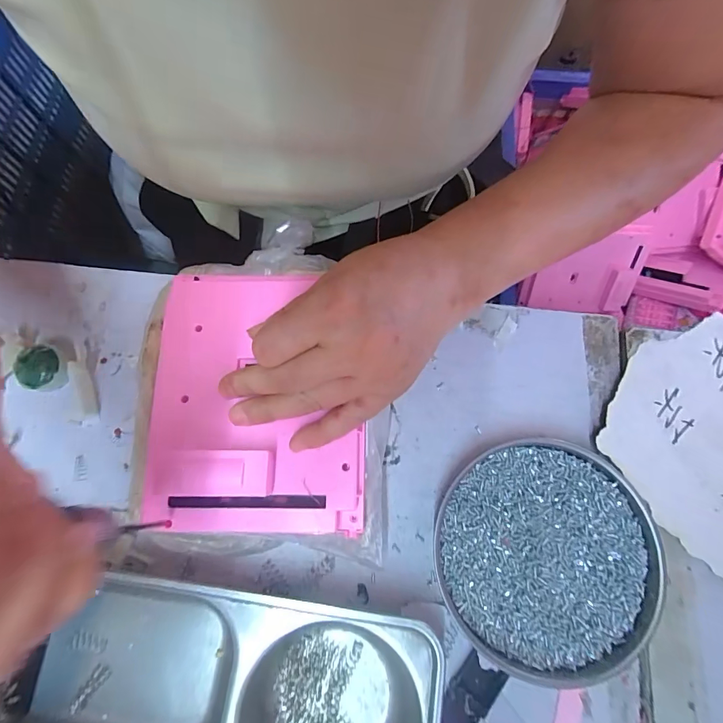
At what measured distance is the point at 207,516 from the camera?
22.5cm

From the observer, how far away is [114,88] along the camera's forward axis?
0.633ft

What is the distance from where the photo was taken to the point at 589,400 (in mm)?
297

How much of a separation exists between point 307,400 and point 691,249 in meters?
0.641

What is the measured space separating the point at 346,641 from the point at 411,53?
32.7 cm

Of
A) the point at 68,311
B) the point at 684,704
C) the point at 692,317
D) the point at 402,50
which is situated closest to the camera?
the point at 402,50

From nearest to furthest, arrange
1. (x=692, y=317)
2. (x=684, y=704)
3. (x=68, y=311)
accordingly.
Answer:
1. (x=684, y=704)
2. (x=68, y=311)
3. (x=692, y=317)

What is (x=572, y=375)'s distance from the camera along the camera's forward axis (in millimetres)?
303

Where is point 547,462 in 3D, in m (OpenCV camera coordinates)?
(0.126, 0.068, 0.273)

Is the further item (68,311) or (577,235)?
(68,311)

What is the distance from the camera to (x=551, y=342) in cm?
30.8

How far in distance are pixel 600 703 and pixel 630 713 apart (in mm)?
19

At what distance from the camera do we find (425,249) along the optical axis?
0.218m

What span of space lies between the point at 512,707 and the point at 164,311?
0.329 m

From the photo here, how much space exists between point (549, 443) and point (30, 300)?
0.396 metres

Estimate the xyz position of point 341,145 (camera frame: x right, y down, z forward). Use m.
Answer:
(-0.011, -0.120, 0.224)

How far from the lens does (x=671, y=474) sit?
0.903 feet

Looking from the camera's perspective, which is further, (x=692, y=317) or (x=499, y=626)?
(x=692, y=317)

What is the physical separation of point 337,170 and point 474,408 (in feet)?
0.610

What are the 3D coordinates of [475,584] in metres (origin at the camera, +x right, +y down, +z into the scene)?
(0.072, 0.141, 0.256)

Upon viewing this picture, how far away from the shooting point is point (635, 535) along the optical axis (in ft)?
0.839

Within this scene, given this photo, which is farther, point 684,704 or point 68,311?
point 68,311

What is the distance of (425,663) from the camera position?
22.4 cm
